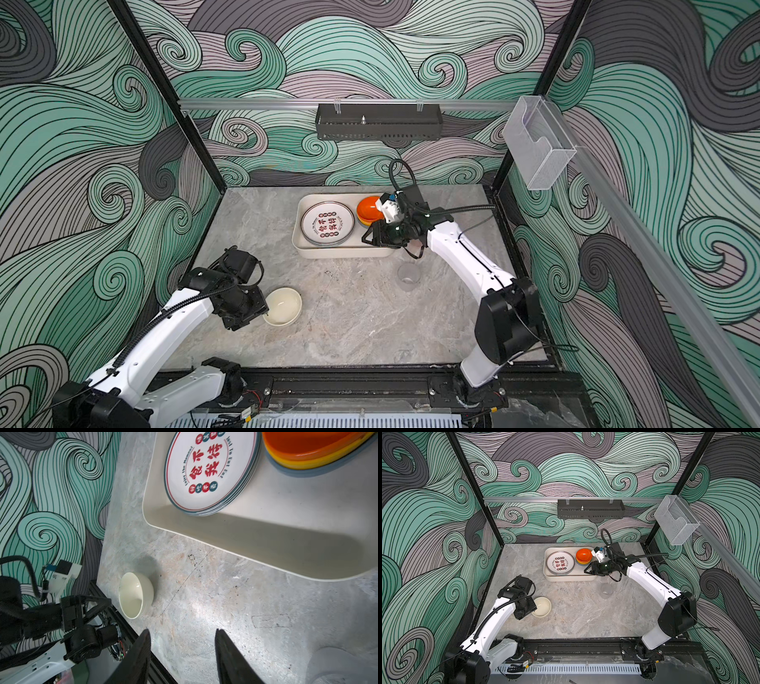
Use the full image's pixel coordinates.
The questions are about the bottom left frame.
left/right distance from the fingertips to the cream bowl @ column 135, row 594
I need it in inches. 5.5 inches to the left
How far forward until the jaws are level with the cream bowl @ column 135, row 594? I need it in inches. Roughly 11.0 inches
